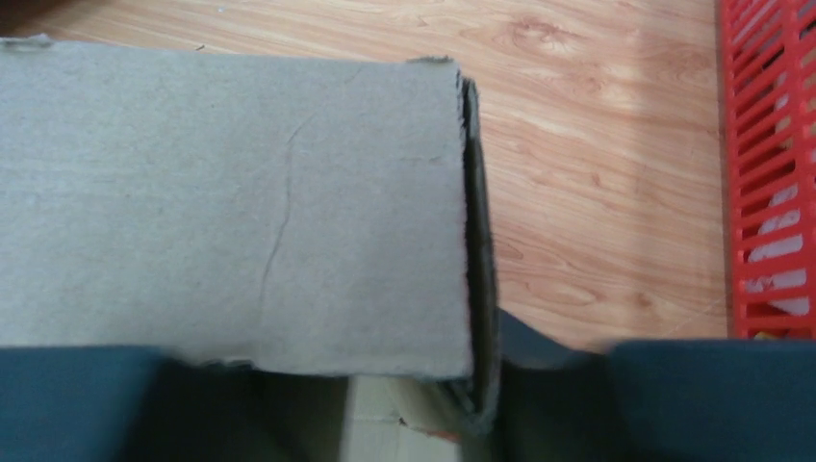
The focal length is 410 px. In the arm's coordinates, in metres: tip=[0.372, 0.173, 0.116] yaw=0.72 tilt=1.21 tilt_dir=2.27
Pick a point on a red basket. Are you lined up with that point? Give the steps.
Red basket: at (769, 38)
Where the gripper would land if lowered vertically: (387, 278)
Error right in the image: about 0.238 m
Error up in the image: about 0.165 m
Image right, in the arm's axes = (cos(yaw), sin(yaw)) = (cos(0.72), sin(0.72)) = (0.752, 0.659)
Image up, in the arm's axes = (-sin(yaw), cos(yaw)) = (-0.659, 0.752)
Move = error right * image right + error up * image up = 0.238 * (0.752, 0.659) + 0.165 * (-0.659, 0.752) = (0.070, 0.281) m
Target = tip + move = (0.372, 0.173) + (0.070, 0.281) = (0.442, 0.454) m
Length of the move = sqrt(0.070^2 + 0.281^2) = 0.290 m
Lined up (within 0.02 m)? 0.290 >= 0.02, so no
